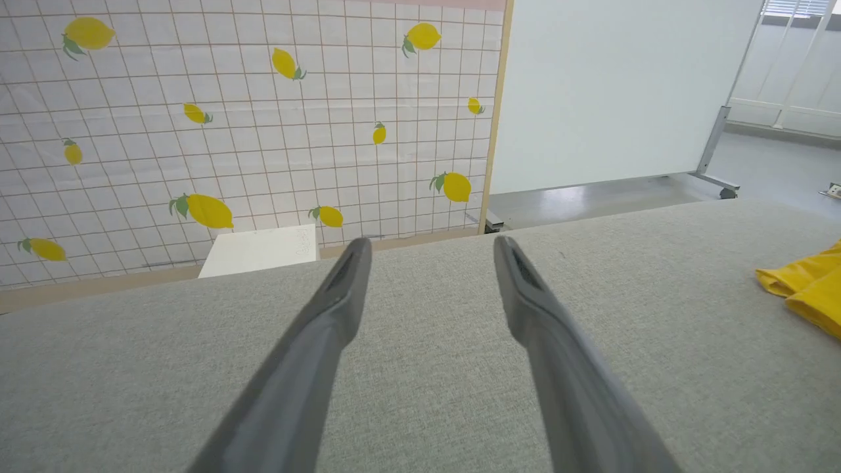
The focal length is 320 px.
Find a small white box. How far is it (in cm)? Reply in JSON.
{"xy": [259, 249], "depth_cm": 70.9}
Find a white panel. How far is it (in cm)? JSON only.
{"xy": [623, 92], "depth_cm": 110.7}
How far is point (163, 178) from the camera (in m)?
0.657
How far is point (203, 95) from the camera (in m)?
0.608
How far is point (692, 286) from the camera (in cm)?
27.2
